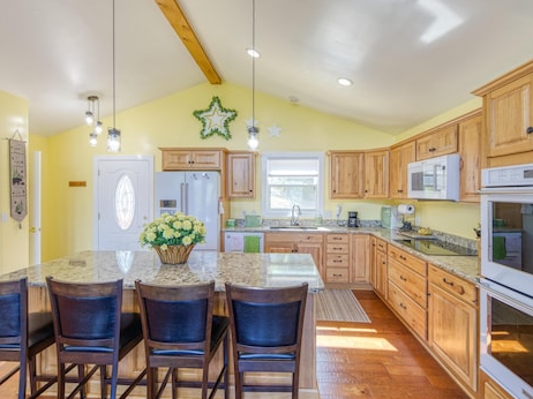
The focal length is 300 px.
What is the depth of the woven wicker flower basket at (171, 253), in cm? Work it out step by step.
Opposite edges: (153, 249), (194, 247)
Actual size ≈ 30.8 cm
Size in pixels = √((194 − 153)² + (249 − 247)²) = 41 px
Distance from the camera = focal length × actual size / size in pixels = 300 × 30.8 / 41 = 225.4 cm
